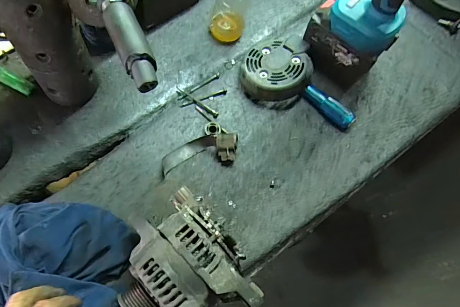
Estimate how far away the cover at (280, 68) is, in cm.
54.8
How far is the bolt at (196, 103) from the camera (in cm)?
54.8
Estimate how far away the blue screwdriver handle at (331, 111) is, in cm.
54.1
